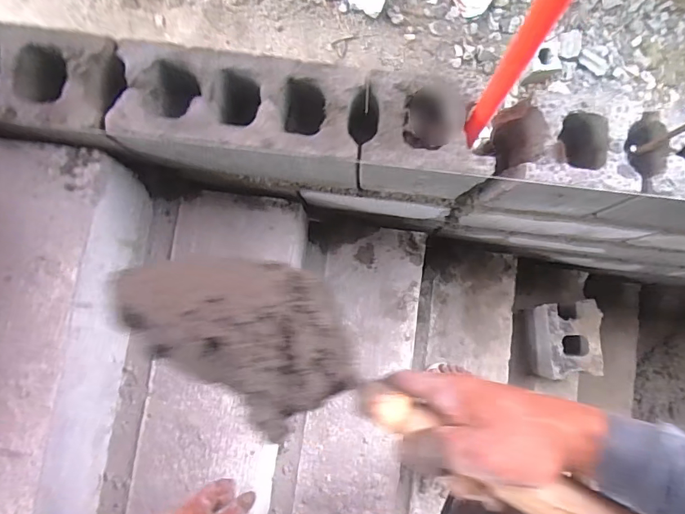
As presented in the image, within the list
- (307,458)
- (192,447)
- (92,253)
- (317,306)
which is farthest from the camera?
(307,458)

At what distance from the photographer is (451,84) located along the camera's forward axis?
720 millimetres

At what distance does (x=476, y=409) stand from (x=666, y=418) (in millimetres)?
2104

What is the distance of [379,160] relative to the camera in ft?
2.296

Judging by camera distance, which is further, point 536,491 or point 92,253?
point 92,253

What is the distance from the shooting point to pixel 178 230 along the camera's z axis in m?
0.976

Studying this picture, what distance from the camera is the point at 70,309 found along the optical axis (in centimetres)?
77.1

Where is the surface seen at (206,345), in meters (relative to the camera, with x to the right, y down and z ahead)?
(-0.102, 0.067, 0.346)

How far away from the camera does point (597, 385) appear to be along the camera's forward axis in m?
1.793

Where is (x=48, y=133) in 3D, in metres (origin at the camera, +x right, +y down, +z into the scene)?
(-0.473, -0.200, 0.757)

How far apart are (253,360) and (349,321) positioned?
31.14 inches

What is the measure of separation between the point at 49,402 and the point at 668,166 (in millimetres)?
1070

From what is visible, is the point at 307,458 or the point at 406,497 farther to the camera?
the point at 406,497

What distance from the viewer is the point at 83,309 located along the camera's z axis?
80.3 cm

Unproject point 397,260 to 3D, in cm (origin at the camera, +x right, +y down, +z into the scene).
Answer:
(14.7, 0.8, 115.6)

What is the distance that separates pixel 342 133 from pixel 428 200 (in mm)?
271

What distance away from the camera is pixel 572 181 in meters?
0.691

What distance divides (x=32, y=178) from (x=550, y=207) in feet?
3.079

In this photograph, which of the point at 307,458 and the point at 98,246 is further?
the point at 307,458

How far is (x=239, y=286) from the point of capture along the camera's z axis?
1.190 ft

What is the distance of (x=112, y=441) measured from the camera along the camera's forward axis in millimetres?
926

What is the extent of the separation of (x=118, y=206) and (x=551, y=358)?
1.222m

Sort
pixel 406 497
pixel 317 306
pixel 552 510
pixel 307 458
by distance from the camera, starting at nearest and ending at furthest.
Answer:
1. pixel 552 510
2. pixel 317 306
3. pixel 307 458
4. pixel 406 497
